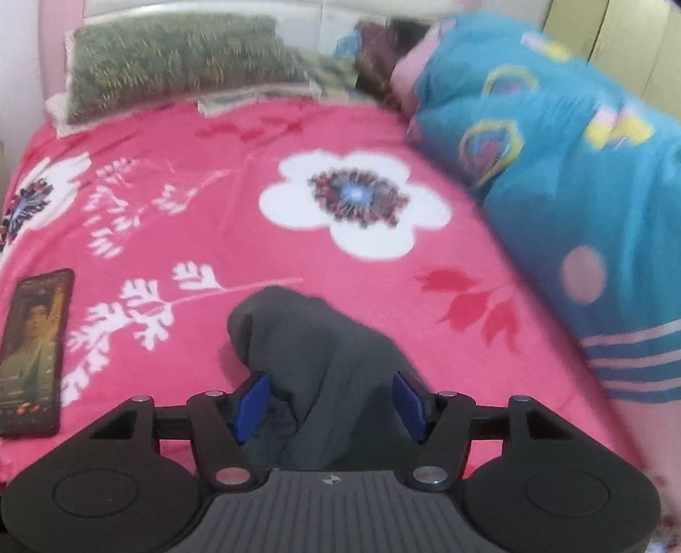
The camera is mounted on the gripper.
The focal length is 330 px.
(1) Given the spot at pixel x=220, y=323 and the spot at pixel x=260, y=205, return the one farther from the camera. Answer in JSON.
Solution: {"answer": "spot at pixel x=260, y=205"}
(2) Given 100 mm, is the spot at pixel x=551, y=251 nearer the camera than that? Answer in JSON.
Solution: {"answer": false}
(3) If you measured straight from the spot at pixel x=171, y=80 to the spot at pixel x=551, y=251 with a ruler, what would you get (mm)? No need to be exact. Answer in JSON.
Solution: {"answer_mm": 628}
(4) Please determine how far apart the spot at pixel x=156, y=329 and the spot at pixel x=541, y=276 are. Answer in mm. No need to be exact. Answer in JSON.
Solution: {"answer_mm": 391}
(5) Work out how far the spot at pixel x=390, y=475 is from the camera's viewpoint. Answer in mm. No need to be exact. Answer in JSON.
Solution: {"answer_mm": 58}
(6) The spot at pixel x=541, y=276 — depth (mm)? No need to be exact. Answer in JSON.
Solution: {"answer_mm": 343}
